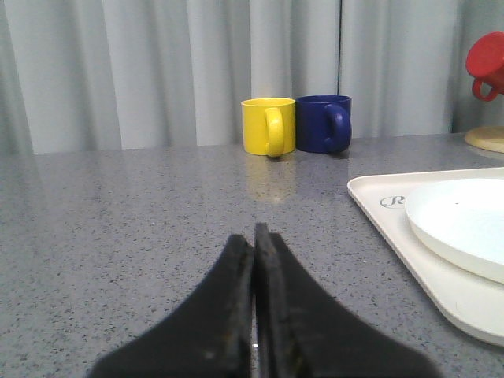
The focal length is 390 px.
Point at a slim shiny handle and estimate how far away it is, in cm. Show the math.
Position in the image: (273, 116)
Opposite edges: (274, 108), (275, 156)
Apparent size = √((275 - 274)² + (156 - 108)²) = 48 px
Physical size ≈ 7.3 cm
Depth = focal length × physical size / apparent size = 390 × 7.3 / 48 = 59.3 cm
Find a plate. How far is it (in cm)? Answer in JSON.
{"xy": [455, 216], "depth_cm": 37.2}
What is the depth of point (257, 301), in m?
0.111
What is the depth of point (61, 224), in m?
0.403
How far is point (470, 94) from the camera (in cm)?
69.1
